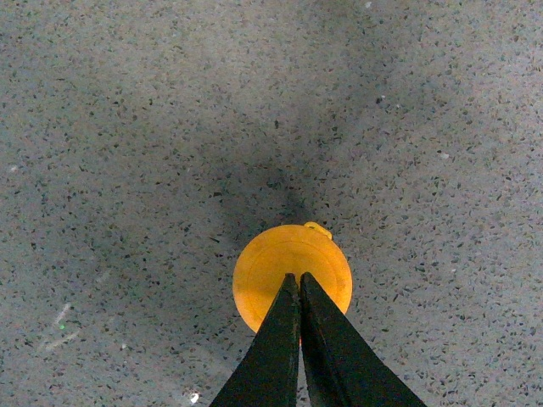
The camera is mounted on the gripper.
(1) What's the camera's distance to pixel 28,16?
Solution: ~17.2cm.
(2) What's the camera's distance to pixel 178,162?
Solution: ~16.2cm.
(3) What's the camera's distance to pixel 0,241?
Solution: ~16.1cm.
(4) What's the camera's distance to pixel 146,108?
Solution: ~16.5cm.
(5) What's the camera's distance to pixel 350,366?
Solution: ~6.4cm.
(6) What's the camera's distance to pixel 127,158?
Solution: ~16.4cm.
